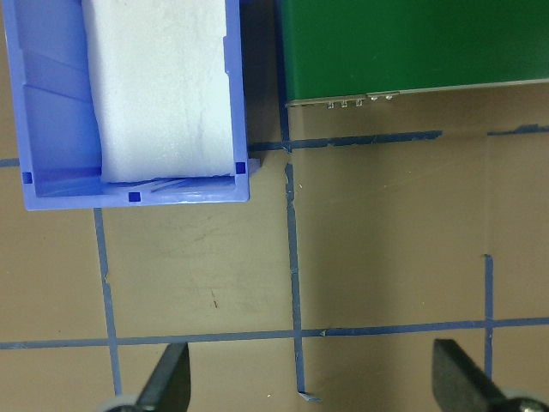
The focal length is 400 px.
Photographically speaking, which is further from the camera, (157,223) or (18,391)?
(18,391)

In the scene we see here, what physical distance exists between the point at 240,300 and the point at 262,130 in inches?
8.43

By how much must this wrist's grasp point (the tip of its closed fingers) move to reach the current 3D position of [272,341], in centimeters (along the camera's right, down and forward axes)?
(-1.8, 11.4, 35.1)

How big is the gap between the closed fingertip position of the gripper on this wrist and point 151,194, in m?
0.233

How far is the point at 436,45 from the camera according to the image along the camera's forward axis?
1.280 feet

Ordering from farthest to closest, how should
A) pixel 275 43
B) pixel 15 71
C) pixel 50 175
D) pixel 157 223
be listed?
pixel 157 223 > pixel 275 43 > pixel 50 175 > pixel 15 71

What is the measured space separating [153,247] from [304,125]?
0.788ft

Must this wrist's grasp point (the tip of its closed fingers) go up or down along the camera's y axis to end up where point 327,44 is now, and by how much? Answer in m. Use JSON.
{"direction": "up", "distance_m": 0.219}

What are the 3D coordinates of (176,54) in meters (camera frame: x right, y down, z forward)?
(-0.111, -0.168, 0.437)

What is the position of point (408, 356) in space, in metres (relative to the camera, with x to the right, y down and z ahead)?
(0.169, 0.191, 0.508)

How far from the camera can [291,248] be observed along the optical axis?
0.494m

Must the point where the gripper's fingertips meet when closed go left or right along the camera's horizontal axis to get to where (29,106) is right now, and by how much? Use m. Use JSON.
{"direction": "left", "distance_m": 0.231}

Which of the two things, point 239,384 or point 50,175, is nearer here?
point 50,175

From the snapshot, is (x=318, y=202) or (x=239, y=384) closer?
(x=318, y=202)

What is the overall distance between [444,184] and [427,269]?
0.108m

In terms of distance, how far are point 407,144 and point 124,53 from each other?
0.339 metres

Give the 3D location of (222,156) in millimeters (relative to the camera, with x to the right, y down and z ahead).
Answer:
(-61, -58, 450)

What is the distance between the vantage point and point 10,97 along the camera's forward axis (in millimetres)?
482

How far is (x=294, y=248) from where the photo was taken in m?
0.494

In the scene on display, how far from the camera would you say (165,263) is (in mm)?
502

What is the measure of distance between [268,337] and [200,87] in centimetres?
31.6

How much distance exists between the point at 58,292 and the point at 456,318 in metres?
0.508

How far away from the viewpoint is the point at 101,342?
519 mm

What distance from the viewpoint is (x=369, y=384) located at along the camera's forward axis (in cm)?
51.5

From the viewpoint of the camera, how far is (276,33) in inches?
18.12

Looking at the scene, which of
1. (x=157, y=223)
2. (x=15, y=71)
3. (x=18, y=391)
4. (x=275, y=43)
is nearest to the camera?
(x=15, y=71)

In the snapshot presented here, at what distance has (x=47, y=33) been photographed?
0.378 meters
